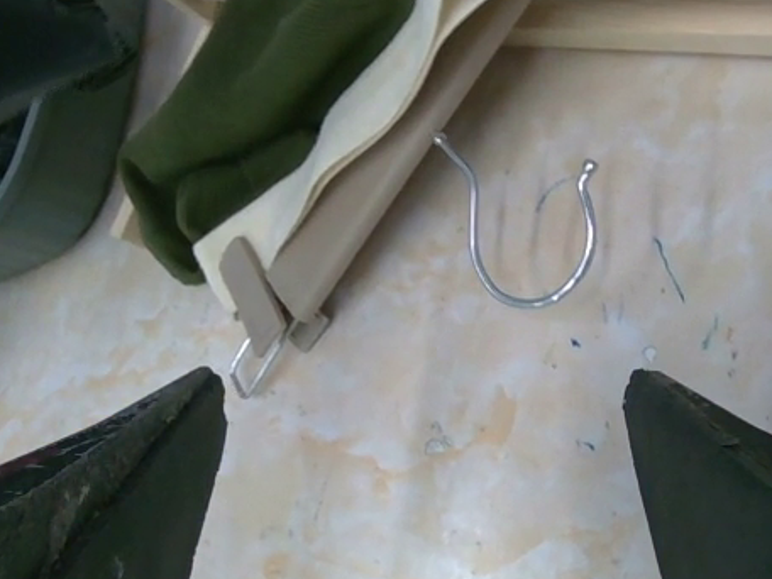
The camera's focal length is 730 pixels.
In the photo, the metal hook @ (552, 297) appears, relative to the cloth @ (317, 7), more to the right.
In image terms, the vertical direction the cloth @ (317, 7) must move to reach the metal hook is down.
